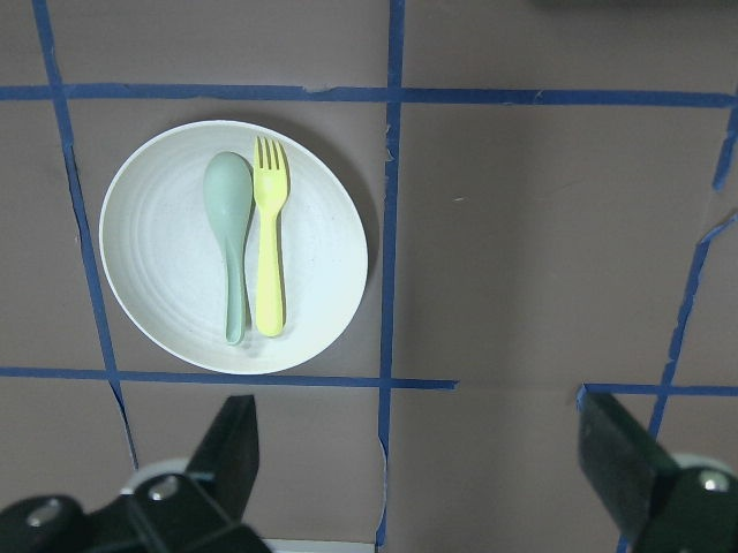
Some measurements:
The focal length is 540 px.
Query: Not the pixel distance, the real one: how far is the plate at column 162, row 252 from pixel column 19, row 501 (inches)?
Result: 12.9 inches.
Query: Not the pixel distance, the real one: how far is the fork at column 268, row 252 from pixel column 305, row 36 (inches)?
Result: 6.0 inches.
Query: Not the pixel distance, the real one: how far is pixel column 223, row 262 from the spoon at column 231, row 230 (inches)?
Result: 1.4 inches.
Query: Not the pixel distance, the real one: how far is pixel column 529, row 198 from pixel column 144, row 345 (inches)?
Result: 13.2 inches.
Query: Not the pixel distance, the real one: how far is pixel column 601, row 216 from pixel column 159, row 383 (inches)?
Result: 15.3 inches.
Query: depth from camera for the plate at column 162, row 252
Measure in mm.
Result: 416 millimeters.
